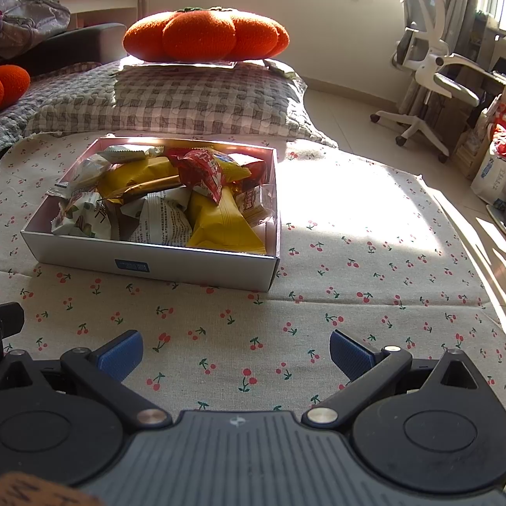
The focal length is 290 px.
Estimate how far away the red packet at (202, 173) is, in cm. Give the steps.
True size: about 3.6 cm
Edge pixels: (193, 189), (213, 156)
Size in pixels = sqrt((213 - 193)^2 + (189 - 156)^2) = 39 px
Distance from the camera = focal length * true size / size in pixels = 290 * 3.6 / 39 = 26.8 cm
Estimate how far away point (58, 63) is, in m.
0.62
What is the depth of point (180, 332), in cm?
22.9
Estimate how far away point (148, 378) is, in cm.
20.3
